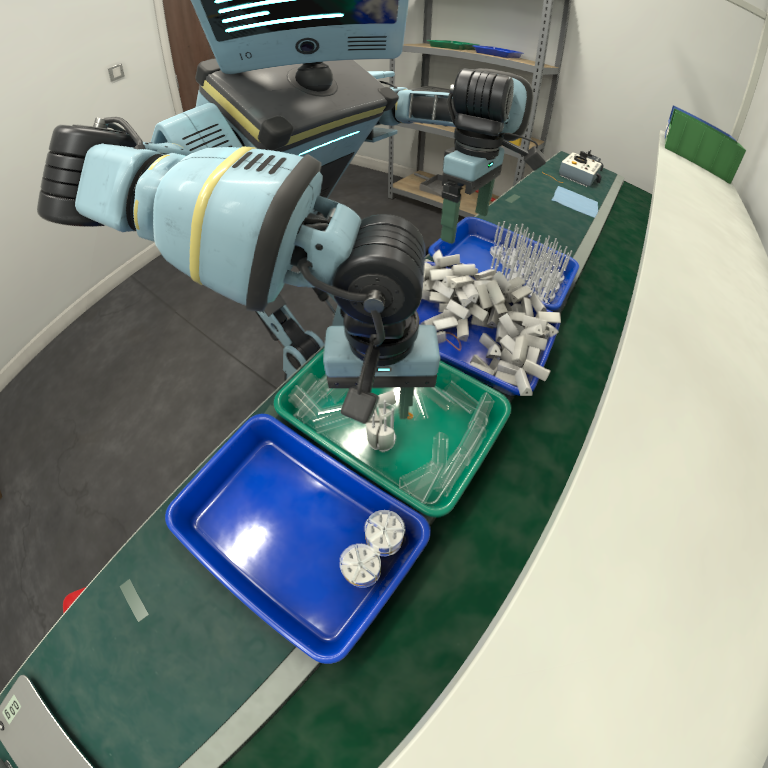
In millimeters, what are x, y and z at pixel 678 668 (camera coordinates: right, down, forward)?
(169, 164, 129)

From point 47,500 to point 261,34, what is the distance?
1812mm

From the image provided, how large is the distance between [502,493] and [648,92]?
2247mm

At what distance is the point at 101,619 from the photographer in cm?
36.1

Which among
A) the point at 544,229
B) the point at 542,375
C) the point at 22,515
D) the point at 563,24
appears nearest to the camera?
the point at 542,375

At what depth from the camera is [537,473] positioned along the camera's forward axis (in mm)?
520

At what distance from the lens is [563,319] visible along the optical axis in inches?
27.99

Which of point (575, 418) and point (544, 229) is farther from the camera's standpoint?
point (544, 229)

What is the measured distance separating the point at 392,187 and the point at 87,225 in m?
2.48

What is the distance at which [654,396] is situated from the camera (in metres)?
0.24

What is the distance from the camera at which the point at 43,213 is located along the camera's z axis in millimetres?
224

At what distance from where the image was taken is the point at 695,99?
3.656 feet

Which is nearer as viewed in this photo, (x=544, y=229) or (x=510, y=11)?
(x=544, y=229)

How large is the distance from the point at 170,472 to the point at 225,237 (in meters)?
1.34

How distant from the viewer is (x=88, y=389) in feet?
4.93

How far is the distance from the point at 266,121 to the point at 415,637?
754mm

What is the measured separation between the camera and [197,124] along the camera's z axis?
45.2 cm

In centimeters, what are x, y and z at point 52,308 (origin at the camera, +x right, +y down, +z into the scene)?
(-196.5, -44.8, 164.3)

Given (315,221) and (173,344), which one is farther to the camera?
(173,344)

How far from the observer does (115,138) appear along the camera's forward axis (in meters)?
0.23

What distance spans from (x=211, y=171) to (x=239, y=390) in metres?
1.39

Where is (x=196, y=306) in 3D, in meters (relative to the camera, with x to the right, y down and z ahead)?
(-0.985, -0.407, 1.822)

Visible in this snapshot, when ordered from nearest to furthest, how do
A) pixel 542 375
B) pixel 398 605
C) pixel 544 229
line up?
pixel 398 605 < pixel 542 375 < pixel 544 229
